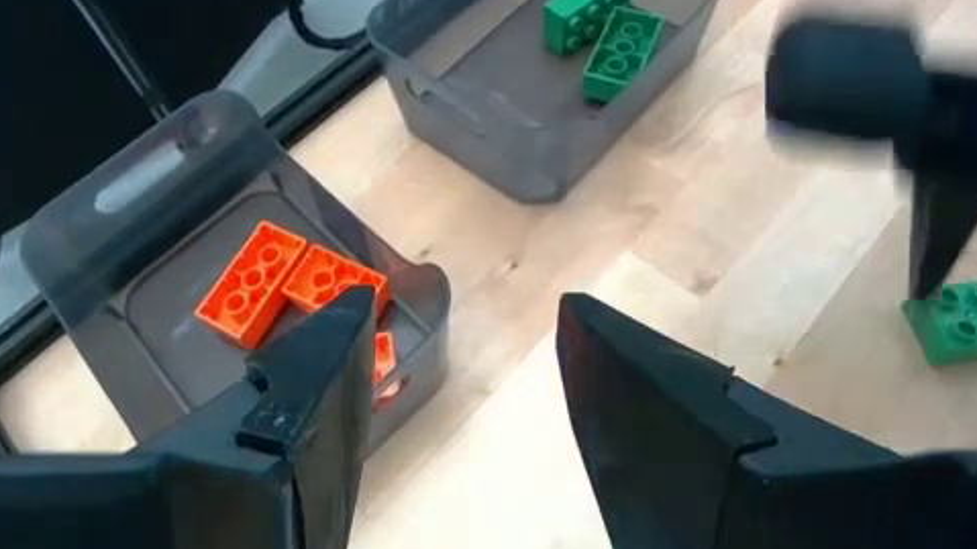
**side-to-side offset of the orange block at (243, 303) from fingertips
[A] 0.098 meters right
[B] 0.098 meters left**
B

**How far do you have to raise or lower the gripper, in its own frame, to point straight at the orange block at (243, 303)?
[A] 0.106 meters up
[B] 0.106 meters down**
B

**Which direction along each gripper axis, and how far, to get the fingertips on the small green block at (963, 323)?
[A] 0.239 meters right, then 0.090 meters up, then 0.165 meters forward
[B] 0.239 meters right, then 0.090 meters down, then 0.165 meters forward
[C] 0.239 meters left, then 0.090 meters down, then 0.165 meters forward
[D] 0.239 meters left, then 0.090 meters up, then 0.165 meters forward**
B

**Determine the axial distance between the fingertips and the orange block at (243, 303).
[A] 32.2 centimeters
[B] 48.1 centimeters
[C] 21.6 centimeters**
C

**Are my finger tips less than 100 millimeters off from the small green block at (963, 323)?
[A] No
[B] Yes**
A

